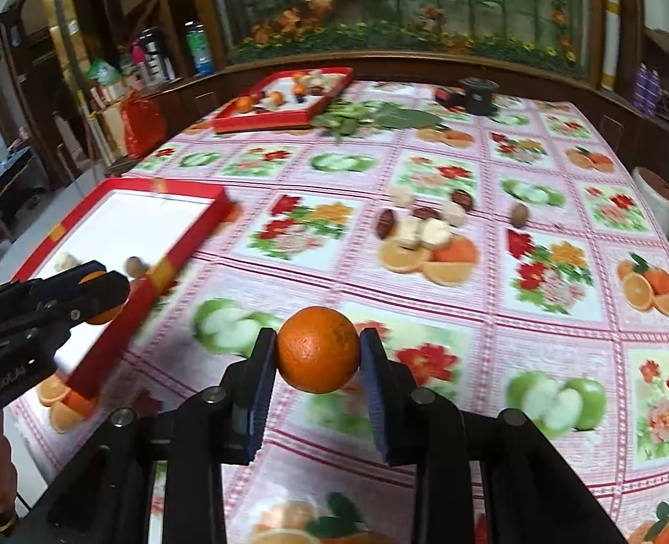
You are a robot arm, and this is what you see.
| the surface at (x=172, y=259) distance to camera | 0.225 metres. |
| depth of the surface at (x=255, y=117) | 0.403 metres. |
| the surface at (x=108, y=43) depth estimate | 1.075 metres. |
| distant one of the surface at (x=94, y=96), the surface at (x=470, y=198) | The surface at (x=94, y=96). |
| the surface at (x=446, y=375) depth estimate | 0.161 metres. |
